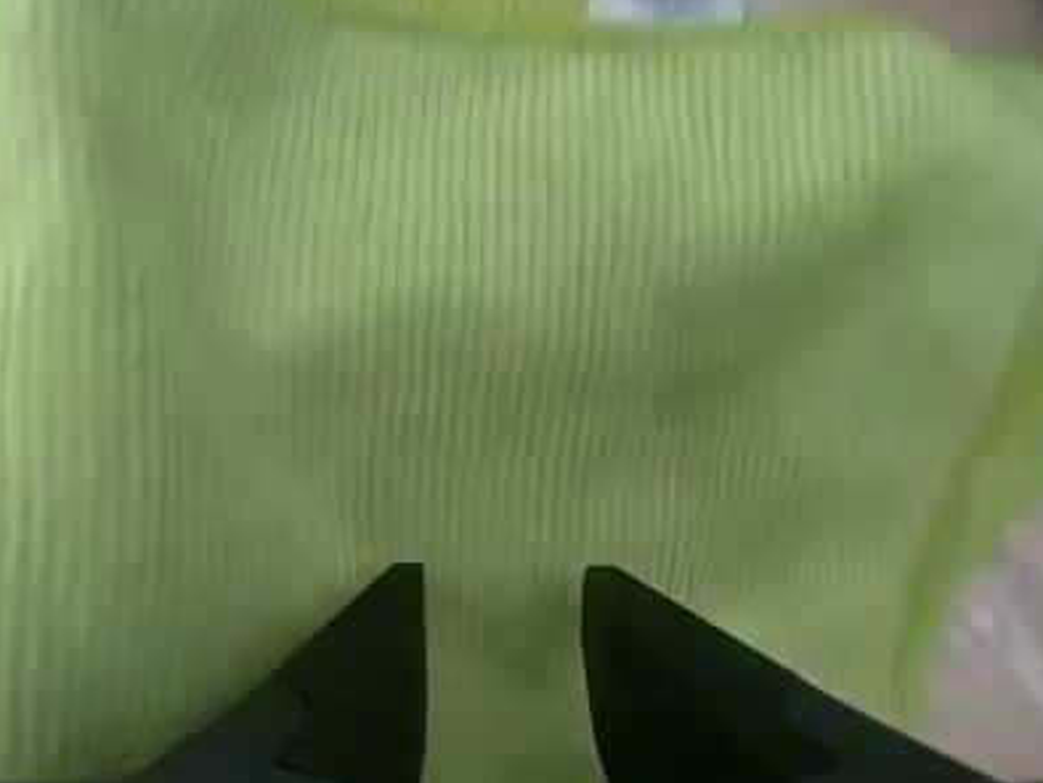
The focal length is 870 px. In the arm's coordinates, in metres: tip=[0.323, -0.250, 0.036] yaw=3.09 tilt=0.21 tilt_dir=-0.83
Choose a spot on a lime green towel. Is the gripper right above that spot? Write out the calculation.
Lime green towel: at (494, 306)
Where the gripper would land: (533, 559)
Gap right in the picture: about -0.006 m
Gap up in the picture: about 0.038 m
Picture right, in the arm's axes = (cos(yaw), sin(yaw)) = (cos(3.09), sin(3.09)) = (-0.999, 0.052)
Picture up, in the arm's axes = (-sin(yaw), cos(yaw)) = (-0.052, -0.999)
Move = gap right * picture right + gap up * picture up = -0.006 * (-0.999, 0.052) + 0.038 * (-0.052, -0.999) = (0.004, -0.038) m
Target = tip + move = (0.323, -0.250) + (0.004, -0.038) = (0.327, -0.288) m
Length of the move = sqrt(0.004^2 + (-0.038)^2) = 0.038 m
Lined up (within 0.02 m)? 0.038 >= 0.02, so no
